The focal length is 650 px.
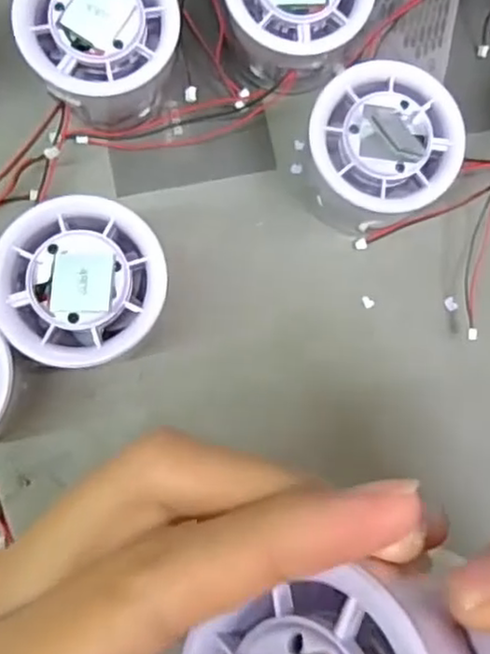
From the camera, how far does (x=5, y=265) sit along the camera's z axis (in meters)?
0.23

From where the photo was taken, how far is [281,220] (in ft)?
0.93

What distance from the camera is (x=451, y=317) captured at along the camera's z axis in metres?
0.29

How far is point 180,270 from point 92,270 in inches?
2.52

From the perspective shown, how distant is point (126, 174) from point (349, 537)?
8.24 inches

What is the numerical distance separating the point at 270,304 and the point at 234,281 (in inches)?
0.71

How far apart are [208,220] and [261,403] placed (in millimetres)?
81

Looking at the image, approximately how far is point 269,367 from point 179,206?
0.08 metres

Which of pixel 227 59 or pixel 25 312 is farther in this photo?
pixel 227 59

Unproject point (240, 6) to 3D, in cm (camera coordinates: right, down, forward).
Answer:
(-0.2, -12.0, 23.5)

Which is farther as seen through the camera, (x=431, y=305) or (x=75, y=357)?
(x=431, y=305)

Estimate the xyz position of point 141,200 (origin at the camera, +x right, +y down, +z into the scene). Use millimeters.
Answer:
(-44, -54, 276)

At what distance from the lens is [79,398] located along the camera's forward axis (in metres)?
0.27

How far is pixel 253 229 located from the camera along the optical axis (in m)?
0.28

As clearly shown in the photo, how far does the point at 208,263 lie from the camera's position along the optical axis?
281 mm

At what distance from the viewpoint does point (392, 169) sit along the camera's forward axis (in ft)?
0.76

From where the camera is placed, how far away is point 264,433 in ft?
0.91

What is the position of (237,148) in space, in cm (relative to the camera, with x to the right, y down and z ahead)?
(-0.3, -8.0, 28.5)

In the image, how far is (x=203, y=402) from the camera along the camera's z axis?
27.8 centimetres

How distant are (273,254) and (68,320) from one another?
0.10 metres

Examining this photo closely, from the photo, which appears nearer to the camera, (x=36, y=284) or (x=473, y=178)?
(x=36, y=284)
